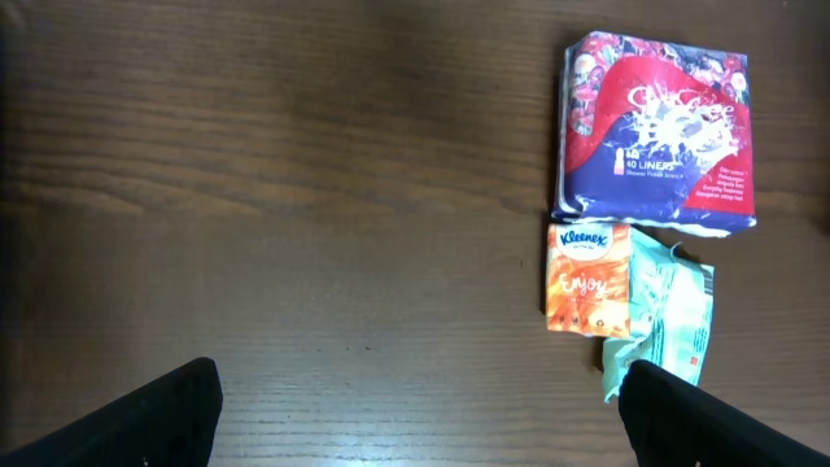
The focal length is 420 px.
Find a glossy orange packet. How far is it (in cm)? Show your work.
Pixel: (589, 247)
Edges: (587, 334), (590, 223)
Span in the image = sqrt((590 - 587)^2 + (334 - 223)^2) = 111 px
True span: about 7.4 cm
Depth = focal length * true span / span in the image = 420 * 7.4 / 111 = 28.0 cm
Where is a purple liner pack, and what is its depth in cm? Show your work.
Pixel: (655, 130)
Edges: (560, 124), (751, 144)
Span in the image = sqrt((751 - 560)^2 + (144 - 124)^2) = 192 px
True span: about 12.6 cm
Depth = focal length * true span / span in the image = 420 * 12.6 / 192 = 27.6 cm
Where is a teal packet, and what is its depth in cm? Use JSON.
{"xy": [672, 283], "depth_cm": 28.6}
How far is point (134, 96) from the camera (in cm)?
27.5
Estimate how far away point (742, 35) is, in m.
0.35
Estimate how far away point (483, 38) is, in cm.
31.6
